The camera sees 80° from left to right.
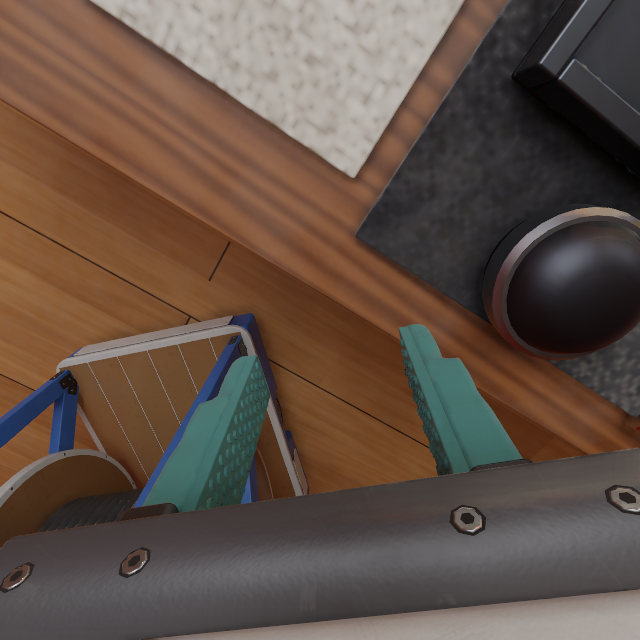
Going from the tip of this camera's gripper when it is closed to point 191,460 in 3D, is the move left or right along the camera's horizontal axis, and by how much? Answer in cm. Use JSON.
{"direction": "left", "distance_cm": 3.8}

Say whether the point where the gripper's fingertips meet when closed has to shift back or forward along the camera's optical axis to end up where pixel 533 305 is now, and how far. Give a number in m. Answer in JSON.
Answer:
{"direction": "forward", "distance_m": 0.073}

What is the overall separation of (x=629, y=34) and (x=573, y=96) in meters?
0.056

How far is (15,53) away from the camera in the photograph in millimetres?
232

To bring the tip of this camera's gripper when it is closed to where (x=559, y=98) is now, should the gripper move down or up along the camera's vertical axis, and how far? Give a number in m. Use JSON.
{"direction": "up", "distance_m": 0.138}

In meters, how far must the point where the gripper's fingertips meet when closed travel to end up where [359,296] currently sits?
0.141

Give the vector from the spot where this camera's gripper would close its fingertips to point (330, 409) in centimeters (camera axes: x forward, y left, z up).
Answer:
(108.9, -3.0, -27.4)

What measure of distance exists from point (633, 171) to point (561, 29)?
100 mm

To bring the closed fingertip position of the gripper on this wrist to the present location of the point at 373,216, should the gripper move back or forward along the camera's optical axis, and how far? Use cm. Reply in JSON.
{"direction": "forward", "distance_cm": 10.4}

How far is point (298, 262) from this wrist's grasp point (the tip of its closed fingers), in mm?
140

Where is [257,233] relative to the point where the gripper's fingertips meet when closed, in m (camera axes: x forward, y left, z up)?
(0.118, 0.049, 0.078)

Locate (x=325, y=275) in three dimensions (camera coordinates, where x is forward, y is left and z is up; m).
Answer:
(0.280, -0.004, 0.033)

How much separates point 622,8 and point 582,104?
60mm

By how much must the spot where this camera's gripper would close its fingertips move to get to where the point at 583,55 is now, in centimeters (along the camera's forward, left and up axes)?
(6.2, -14.3, 16.5)

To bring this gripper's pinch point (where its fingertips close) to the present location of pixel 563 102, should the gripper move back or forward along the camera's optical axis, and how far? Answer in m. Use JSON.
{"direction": "forward", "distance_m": 0.059}

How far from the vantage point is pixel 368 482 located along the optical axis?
1356 mm

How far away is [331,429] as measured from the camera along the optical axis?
4.172 ft

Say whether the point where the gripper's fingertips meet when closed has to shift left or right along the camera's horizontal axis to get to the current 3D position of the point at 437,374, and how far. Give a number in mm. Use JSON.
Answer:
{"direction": "right", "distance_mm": 29}

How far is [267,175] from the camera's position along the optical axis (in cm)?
25.5

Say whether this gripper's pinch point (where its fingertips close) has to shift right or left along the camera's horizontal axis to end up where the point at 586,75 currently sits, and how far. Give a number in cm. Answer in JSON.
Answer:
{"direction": "right", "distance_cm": 13.1}
